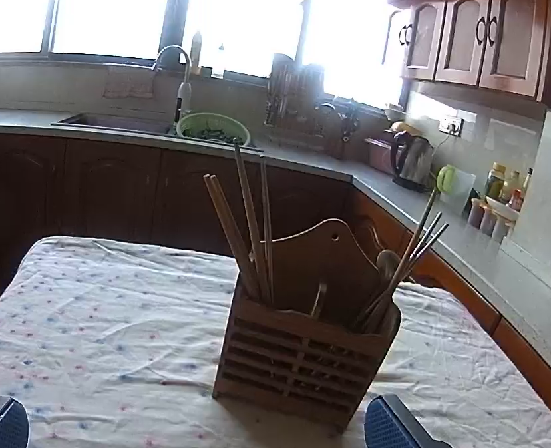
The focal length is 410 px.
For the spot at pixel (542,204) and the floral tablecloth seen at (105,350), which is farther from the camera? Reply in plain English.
The spot at pixel (542,204) lies farther out.

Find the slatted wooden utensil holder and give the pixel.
(302,359)

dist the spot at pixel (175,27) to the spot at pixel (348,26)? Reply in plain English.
That's roughly 0.934 metres.

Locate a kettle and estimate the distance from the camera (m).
(411,159), 1.655 metres

